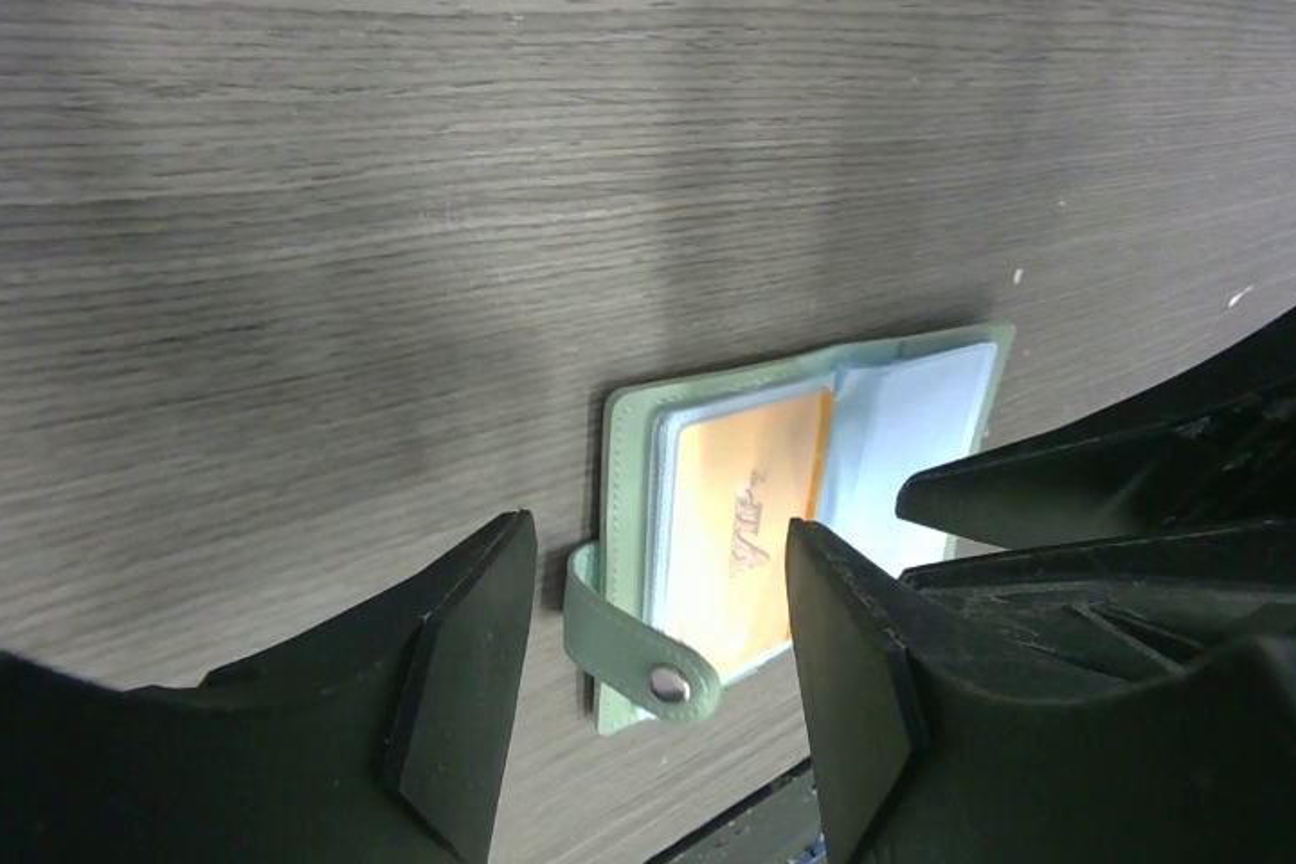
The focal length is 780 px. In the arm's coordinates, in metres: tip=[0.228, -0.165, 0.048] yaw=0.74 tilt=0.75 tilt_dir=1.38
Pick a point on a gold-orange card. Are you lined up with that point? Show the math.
Gold-orange card: pixel (753, 450)
Where the gripper would land if lowered vertically: (554, 456)
Error right in the picture ≈ 0.051 m
Error up in the picture ≈ -0.010 m
Picture right, in the arm's axes = (cos(yaw), sin(yaw)) = (cos(0.74), sin(0.74)) = (0.738, 0.674)
Picture up, in the arm's axes = (-sin(yaw), cos(yaw)) = (-0.674, 0.738)
Move = error right · picture right + error up · picture up = 0.051 · (0.738, 0.674) + (-0.010) · (-0.674, 0.738) = (0.044, 0.027) m
Target = tip + move = (0.228, -0.165) + (0.044, 0.027) = (0.272, -0.138) m
Length of the move = √(0.044² + 0.027²) = 0.052 m
Lined up (within 0.02 m)? 0.052 ≥ 0.02, so no
